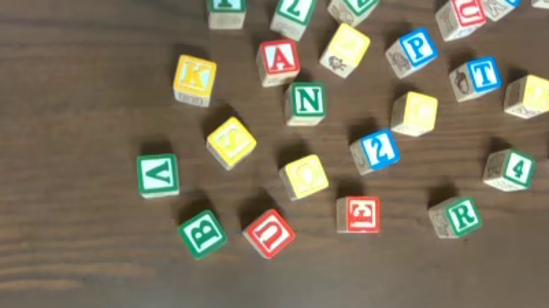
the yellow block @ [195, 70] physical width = 0.030 m
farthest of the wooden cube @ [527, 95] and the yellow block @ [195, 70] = the wooden cube
